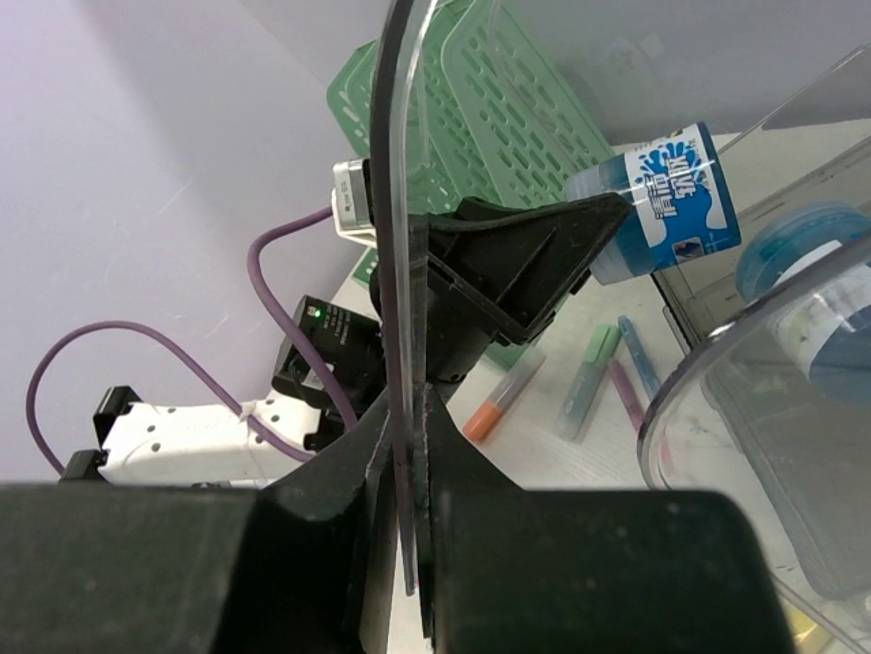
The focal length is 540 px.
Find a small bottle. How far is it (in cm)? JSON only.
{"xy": [660, 205], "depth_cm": 25.2}
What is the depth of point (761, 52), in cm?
46.7
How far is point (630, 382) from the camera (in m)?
0.473
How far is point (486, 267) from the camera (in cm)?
27.9
